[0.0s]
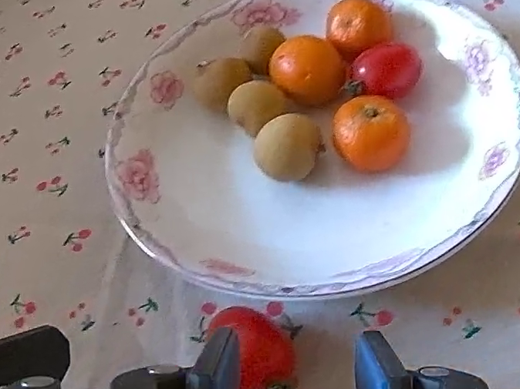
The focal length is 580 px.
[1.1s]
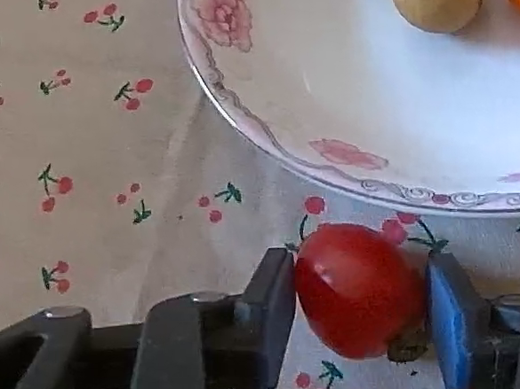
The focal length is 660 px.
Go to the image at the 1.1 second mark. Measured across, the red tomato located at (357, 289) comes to 26mm.
